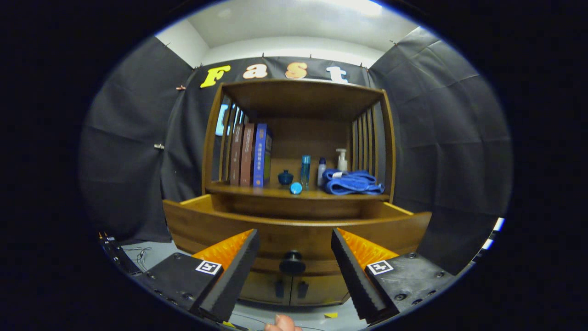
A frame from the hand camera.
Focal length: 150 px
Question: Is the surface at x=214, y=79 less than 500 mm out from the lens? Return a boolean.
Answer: False

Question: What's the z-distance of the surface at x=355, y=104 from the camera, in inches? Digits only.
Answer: 19.6

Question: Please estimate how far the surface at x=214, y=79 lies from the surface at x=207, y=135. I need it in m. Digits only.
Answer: 1.256

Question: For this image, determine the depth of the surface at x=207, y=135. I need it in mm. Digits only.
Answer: 368

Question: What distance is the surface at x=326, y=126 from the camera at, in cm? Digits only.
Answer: 72.4

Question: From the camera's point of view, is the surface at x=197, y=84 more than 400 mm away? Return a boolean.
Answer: True

